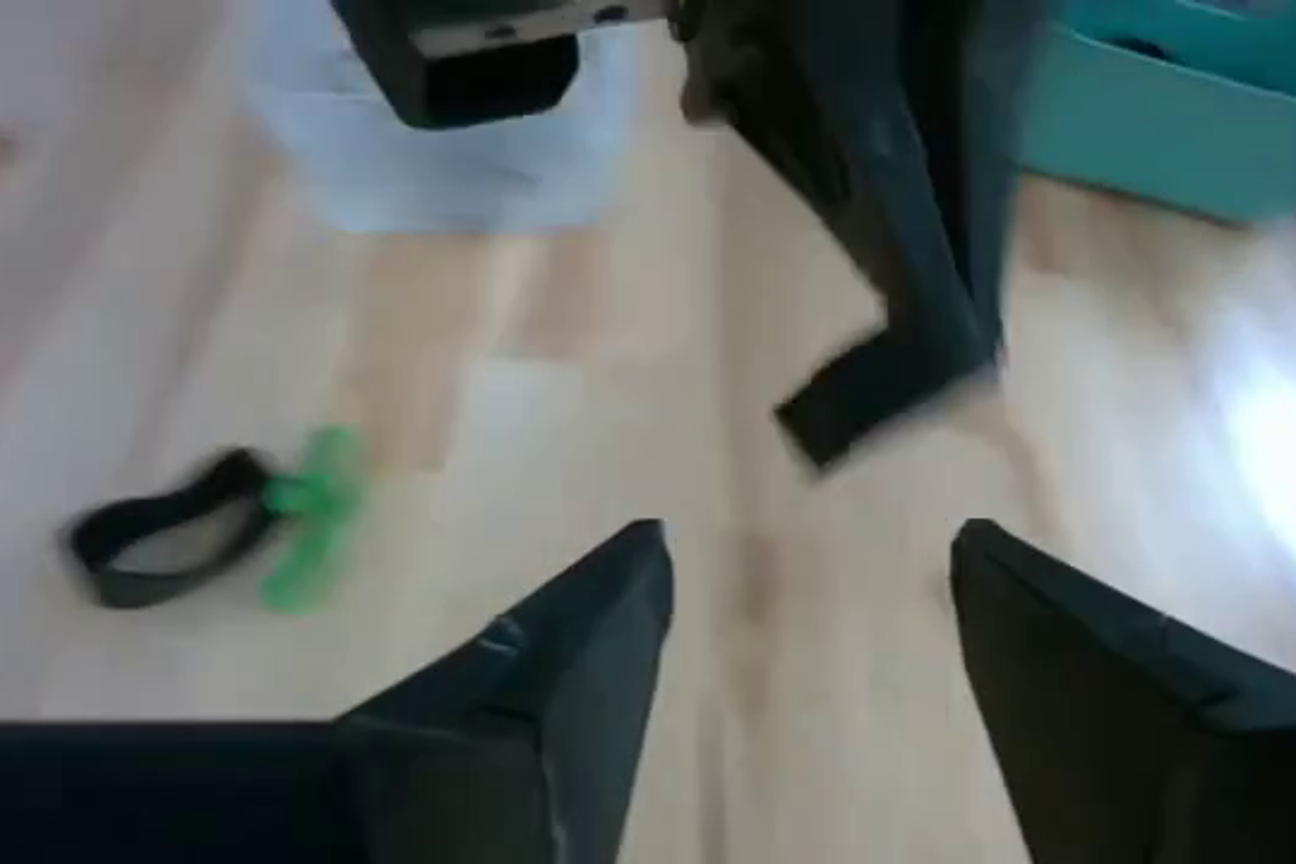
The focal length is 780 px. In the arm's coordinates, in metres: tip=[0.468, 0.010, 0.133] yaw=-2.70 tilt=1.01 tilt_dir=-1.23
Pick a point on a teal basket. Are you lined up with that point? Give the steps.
Teal basket: pixel (1215, 109)
Where the gripper would land if lowered straight down: (707, 782)
Offset right in the image ~ 0.214 m
Offset up in the image ~ 0.276 m
Image right, in the arm's axes = (cos(yaw), sin(yaw)) = (cos(-2.70), sin(-2.70)) = (-0.904, -0.427)
Image up, in the arm's axes = (-sin(yaw), cos(yaw)) = (0.427, -0.904)
Move = offset right * image right + offset up * image up = 0.214 * (-0.904, -0.427) + 0.276 * (0.427, -0.904) = (-0.076, -0.341) m
Goal = tip + move = (0.468, 0.010) + (-0.076, -0.341) = (0.392, -0.331) m
Length of the move = sqrt((-0.076)**2 + (-0.341)**2) = 0.349 m
Lined up (within 0.02 m)? 0.349 >= 0.02, so no
